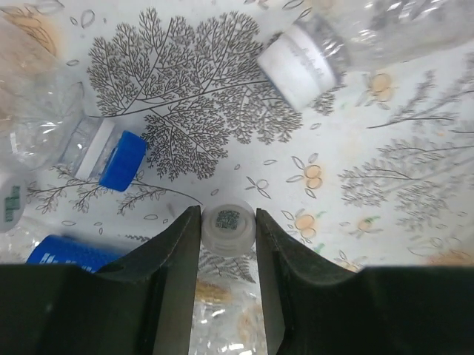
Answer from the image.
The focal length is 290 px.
Q: Someone told to hand over the left one of the small white bottle cap @ (x=12, y=184) and the blue cap @ (x=127, y=155), as seen in this photo, gives the small white bottle cap @ (x=12, y=184). Was that wrong?
A: no
Q: On the horizontal interval spanning the centers of the blue cap @ (x=127, y=155) and the small white bottle cap @ (x=12, y=184), which end, left or right, is the blue cap @ (x=127, y=155) at?
A: right
